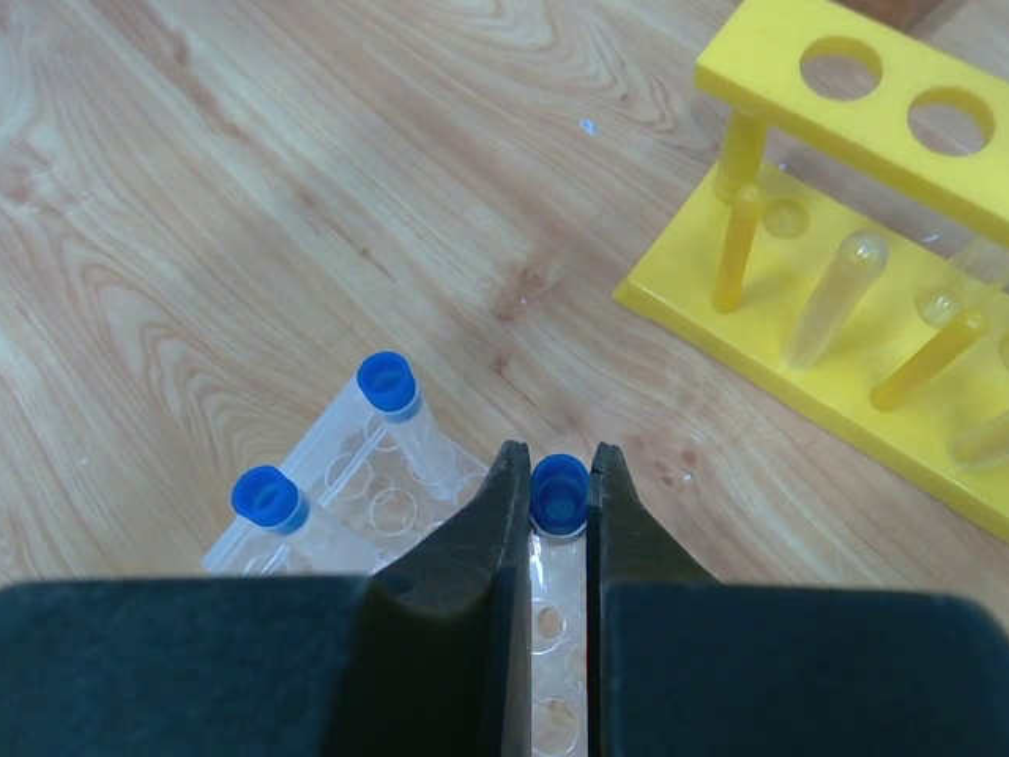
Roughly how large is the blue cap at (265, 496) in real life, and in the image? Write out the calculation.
True span ≈ 1.7 cm
Opposite edges: (240, 479), (303, 521)
Span in the image = √((303 - 240)² + (521 - 479)²) = 76 px
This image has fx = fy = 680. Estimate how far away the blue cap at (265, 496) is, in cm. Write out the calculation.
Distance = focal length × true span / span in the image = 680 × 1.7 / 76 = 15.2 cm
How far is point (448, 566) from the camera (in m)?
0.081
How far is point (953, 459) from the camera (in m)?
0.221
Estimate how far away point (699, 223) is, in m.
0.254
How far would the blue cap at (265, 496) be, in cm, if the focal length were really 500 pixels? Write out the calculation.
Distance = focal length × true span / span in the image = 500 × 1.7 / 76 = 11.2 cm
